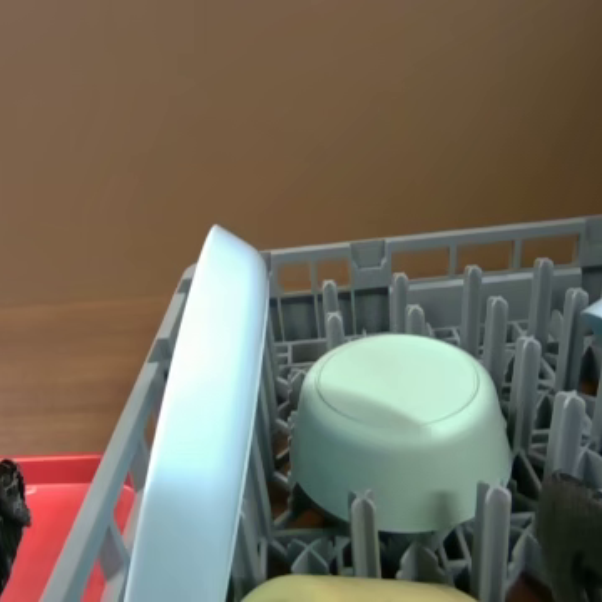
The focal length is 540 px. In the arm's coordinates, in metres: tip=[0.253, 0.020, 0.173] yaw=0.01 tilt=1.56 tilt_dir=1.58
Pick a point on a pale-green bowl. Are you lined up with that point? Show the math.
Pale-green bowl: pixel (403, 427)
Going straight down, the gripper lands: below the image
Error right in the image ≈ 0.045 m
Error up in the image ≈ 0.129 m
Image right, in the arm's axes = (cos(yaw), sin(yaw)) = (cos(0.01), sin(0.01)) = (1.000, 0.010)
Image up, in the arm's axes = (-sin(yaw), cos(yaw)) = (-0.010, 1.000)
Move = error right × image right + error up × image up = 0.045 × (1.000, 0.010) + 0.129 × (-0.010, 1.000) = (0.044, 0.129) m
Goal = tip + move = (0.253, 0.020) + (0.044, 0.129) = (0.297, 0.149) m
Distance to move = √(0.044² + 0.129²) = 0.136 m
Lined up (within 0.02 m)? 0.136 ≥ 0.02, so no
